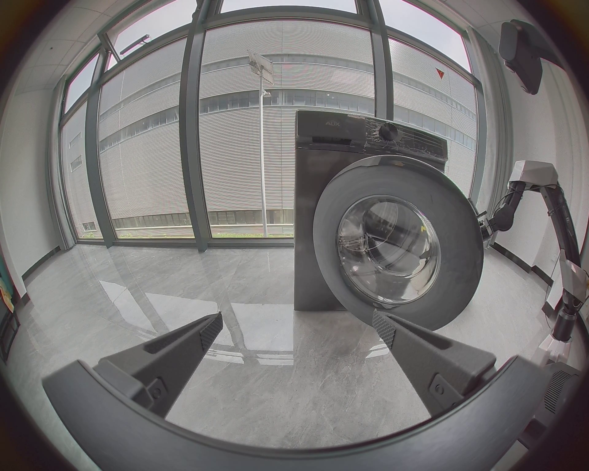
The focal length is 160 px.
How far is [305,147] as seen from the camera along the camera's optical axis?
1.459ft

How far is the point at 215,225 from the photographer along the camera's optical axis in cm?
136.7

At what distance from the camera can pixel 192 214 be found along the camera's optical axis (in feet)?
3.776

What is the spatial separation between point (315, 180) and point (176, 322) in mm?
918

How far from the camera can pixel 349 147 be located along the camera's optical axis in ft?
1.435

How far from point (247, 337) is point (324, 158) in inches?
30.14

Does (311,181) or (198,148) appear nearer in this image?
(311,181)

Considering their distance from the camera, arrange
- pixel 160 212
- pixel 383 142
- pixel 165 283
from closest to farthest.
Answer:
1. pixel 383 142
2. pixel 165 283
3. pixel 160 212

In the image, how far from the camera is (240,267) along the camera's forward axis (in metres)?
1.099

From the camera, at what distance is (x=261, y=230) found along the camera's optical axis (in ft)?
4.588

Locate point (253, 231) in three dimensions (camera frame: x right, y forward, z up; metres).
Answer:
(-0.366, 1.403, 0.036)

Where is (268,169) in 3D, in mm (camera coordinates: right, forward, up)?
(-202, 1181, 512)

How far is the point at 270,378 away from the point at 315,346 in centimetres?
22.3

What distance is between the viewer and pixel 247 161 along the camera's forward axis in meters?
1.147

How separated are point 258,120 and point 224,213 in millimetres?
809

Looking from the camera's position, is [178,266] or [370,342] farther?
[178,266]

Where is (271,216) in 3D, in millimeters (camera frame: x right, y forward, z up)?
(-192, 1347, 157)

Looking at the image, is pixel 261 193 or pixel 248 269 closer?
pixel 248 269

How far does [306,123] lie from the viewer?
0.411 m

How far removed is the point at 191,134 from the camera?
0.949 metres

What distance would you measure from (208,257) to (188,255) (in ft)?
0.696

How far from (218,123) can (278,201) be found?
2.610 ft

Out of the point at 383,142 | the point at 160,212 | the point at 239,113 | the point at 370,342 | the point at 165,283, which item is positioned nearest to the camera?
the point at 383,142
